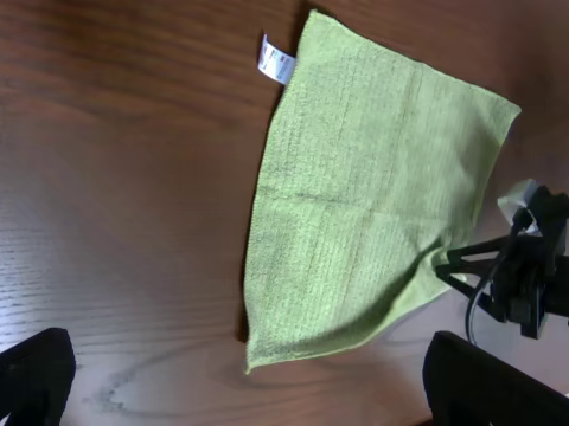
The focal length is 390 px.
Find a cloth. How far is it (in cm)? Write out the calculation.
Pixel: (388, 131)
Edges: (297, 358), (415, 61)
Span in the image = √((415 - 297)² + (358 - 61)²) = 320 px
True span ≈ 31.6 cm
Distance = focal length × true span / span in the image = 390 × 31.6 / 320 = 38.5 cm
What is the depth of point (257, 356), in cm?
36.6
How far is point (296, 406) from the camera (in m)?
0.406
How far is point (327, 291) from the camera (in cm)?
38.7
